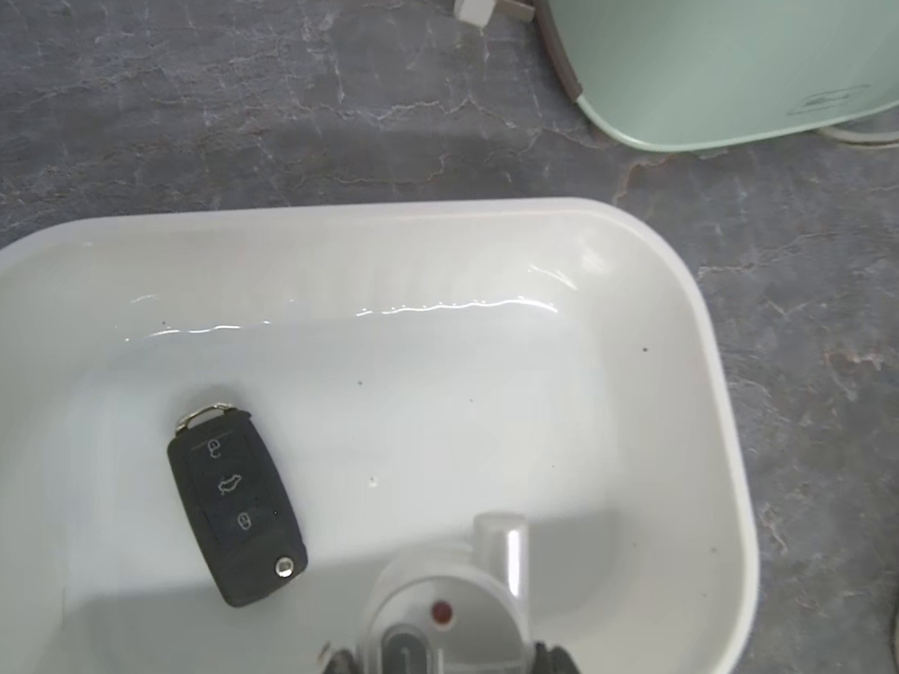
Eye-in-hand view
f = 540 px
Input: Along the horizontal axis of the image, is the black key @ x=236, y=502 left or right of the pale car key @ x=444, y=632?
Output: left
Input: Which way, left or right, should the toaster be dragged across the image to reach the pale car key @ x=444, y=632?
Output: left
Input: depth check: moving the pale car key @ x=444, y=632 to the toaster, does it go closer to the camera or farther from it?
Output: farther
